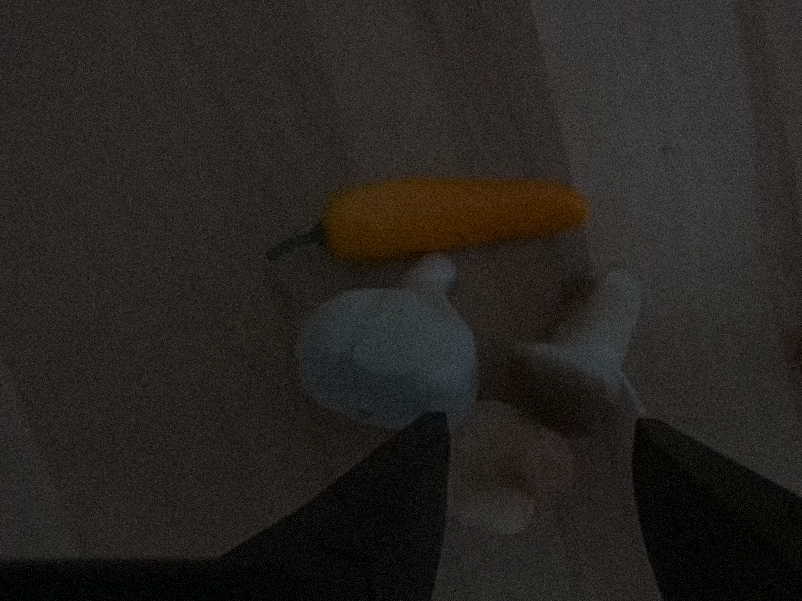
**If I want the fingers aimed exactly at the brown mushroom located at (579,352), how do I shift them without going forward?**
Right by 0.6 cm / up by 1.1 cm

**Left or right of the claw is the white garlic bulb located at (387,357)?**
Left

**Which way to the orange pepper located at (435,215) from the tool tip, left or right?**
Left

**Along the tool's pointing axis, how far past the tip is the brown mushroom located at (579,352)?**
1.3 cm

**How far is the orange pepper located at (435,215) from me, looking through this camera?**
12.4 cm

